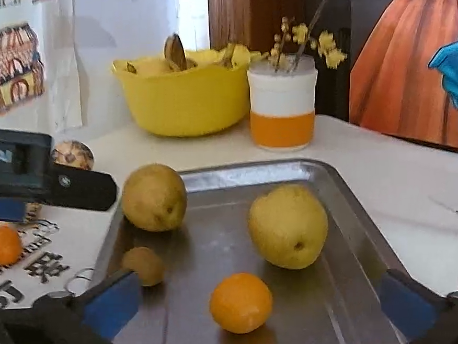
Okay, so there's the orange located at column 240, row 302. Is the tray located at column 339, row 184 closer to the camera than that, or farther? -> farther
Versus the tray located at column 339, row 184, is the orange located at column 240, row 302 further right or further left in the image? -> left
Does the orange located at column 240, row 302 have a width larger than 8.3 centimetres? Return a boolean. -> false
Relative to the photo, should the orange located at column 240, row 302 be pushed down or up so it arrives at the tray located at column 339, row 184? -> up
